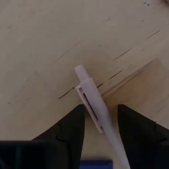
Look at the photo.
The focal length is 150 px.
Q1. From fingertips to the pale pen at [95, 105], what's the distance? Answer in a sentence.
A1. The distance from the fingertips to the pale pen at [95, 105] is 0.7 cm.

